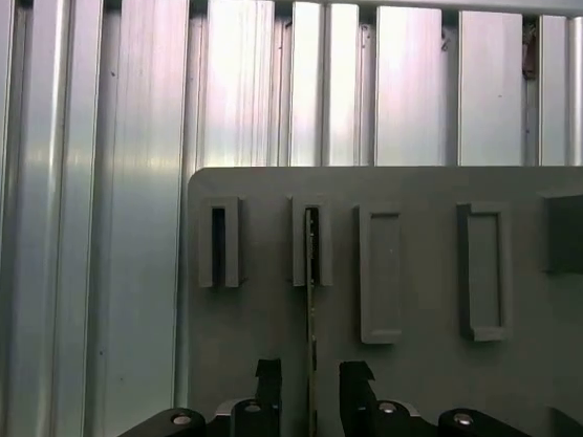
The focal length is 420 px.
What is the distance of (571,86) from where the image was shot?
0.20 meters

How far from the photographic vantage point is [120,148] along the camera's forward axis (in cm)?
18.7

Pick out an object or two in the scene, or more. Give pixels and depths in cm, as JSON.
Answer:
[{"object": "holder plate", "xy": [233, 340], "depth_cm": 18.0}]

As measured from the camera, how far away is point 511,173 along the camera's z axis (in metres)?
0.19

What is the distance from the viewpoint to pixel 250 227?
181 mm

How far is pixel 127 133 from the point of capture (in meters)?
0.19

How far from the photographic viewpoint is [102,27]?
189mm

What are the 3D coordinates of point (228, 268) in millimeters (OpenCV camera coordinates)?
(-24, 19, 160)

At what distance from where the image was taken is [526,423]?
18.6 cm

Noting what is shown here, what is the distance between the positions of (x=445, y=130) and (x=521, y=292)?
0.08m

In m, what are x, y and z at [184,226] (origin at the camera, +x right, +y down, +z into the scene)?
(-0.049, 0.004, 0.188)

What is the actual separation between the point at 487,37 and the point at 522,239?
9.7 centimetres

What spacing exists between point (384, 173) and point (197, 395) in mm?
126

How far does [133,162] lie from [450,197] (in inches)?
5.64

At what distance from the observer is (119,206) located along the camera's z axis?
0.612 feet
